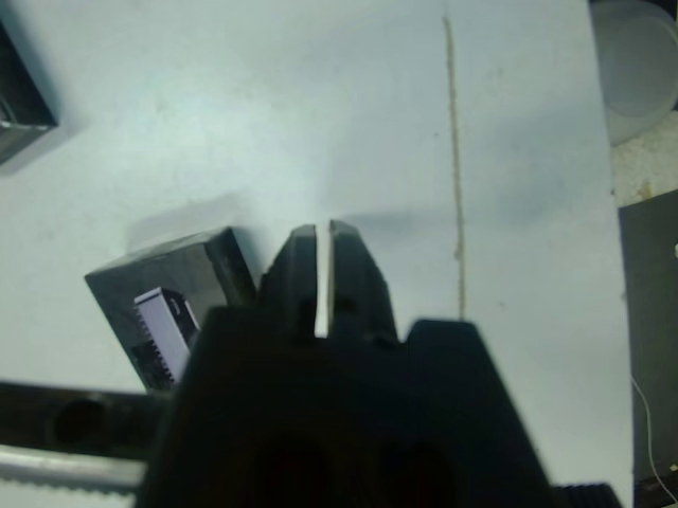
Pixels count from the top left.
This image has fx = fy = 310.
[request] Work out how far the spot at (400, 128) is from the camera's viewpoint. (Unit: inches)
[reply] 4.6 in
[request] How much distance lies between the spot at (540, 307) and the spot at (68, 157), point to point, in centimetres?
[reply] 21.5 cm
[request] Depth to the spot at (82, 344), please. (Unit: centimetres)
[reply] 16.6 cm
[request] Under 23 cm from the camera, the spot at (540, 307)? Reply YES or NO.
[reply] YES
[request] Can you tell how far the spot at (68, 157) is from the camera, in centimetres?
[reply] 13.2 cm
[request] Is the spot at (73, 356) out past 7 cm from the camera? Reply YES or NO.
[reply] YES
